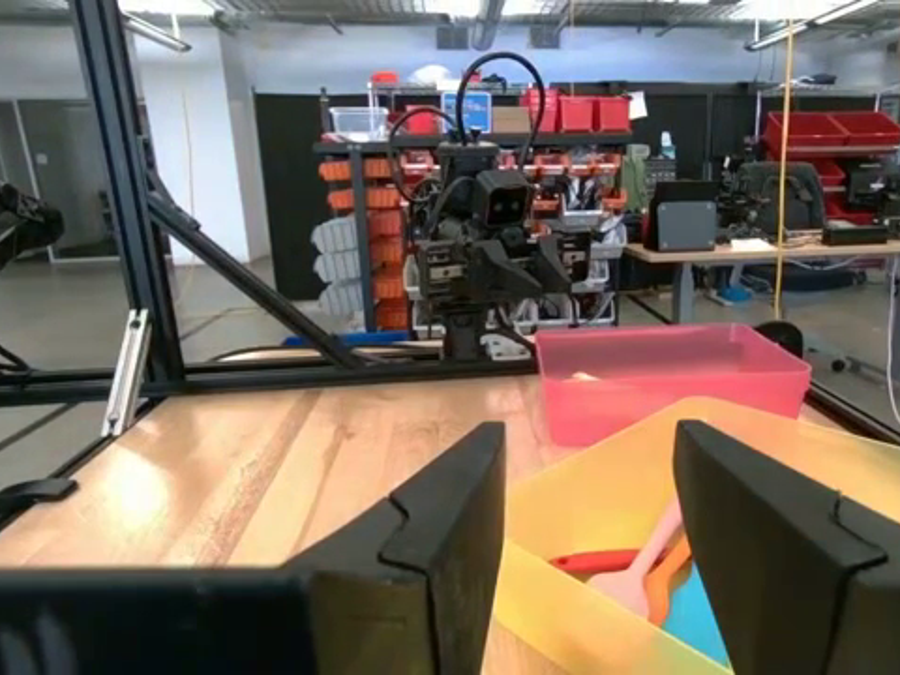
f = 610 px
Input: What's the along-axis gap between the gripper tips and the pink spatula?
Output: 19.1cm
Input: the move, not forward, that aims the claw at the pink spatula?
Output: 4.4cm to the right, 20.6cm down
